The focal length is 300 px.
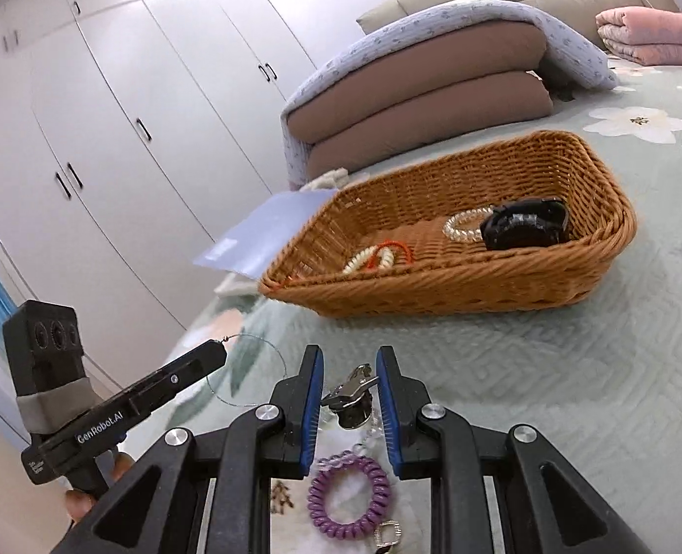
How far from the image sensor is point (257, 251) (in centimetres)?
46.1

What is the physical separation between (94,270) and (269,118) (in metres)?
1.18

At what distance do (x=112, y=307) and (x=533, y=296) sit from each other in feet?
3.96

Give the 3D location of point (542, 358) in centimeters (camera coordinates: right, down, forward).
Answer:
(11.5, 4.7, 14.1)

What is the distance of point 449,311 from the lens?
202mm

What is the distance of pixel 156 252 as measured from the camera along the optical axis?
103.0 cm

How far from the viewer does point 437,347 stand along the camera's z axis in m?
0.19

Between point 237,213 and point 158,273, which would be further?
point 237,213

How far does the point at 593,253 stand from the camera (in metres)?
0.10

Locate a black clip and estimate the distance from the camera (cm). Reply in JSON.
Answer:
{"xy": [523, 228], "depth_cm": 15.4}

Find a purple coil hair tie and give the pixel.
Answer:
[349, 498]

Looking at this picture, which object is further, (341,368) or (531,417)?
(341,368)

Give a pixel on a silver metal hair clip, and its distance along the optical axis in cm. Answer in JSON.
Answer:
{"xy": [353, 390], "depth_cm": 11.0}

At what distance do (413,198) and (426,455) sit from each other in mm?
292

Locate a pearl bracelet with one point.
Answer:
(464, 226)

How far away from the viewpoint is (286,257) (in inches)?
11.47

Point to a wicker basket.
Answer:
(449, 289)

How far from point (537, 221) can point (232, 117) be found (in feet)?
5.05

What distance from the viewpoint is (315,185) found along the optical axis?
23.39 inches

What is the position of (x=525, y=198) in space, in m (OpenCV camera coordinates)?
(0.176, -0.076, 0.244)

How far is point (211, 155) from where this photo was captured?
122.5cm

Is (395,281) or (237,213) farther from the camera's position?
(237,213)
